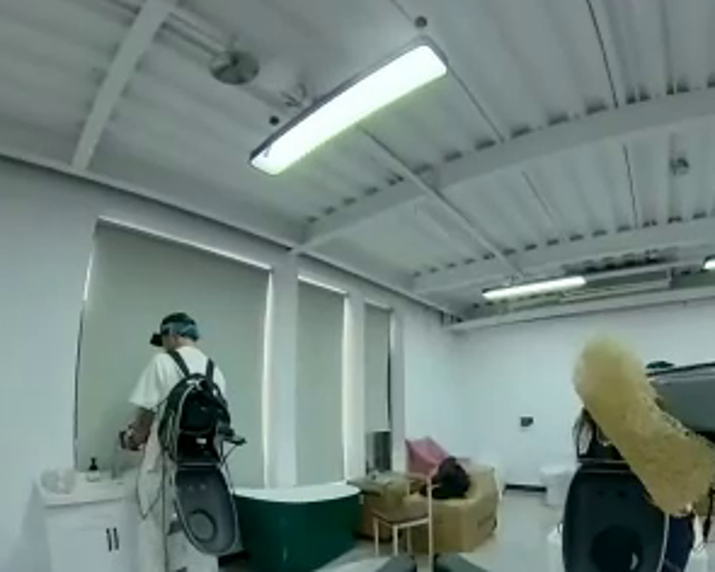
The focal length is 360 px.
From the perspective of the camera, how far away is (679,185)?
2297 mm

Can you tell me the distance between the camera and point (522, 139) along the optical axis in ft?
7.112

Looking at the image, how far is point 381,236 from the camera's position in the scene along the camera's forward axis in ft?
12.060

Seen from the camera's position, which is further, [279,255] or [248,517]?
[279,255]

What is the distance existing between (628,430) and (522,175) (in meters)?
2.837

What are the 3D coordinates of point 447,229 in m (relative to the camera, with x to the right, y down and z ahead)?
(0.838, -0.562, 3.481)

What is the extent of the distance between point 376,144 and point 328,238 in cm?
129.0

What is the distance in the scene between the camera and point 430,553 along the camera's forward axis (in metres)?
2.376

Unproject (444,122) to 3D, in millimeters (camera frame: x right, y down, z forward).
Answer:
(496, -1004, 2175)

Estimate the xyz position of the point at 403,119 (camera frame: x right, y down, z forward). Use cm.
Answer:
(25.2, -100.4, 219.1)

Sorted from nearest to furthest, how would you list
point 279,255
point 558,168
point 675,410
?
point 675,410, point 558,168, point 279,255

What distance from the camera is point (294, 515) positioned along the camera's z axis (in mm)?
2216

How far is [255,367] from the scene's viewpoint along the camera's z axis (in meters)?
3.186

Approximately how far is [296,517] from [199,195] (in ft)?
8.056

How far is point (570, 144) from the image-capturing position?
195.3 centimetres

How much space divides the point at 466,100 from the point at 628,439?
7.306ft

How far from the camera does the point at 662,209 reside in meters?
2.639

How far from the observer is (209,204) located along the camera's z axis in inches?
110.90

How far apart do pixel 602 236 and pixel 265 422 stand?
3665mm

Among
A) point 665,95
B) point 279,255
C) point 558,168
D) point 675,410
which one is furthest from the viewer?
point 279,255

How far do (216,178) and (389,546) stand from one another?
3.237m

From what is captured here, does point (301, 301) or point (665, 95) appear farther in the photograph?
point (301, 301)
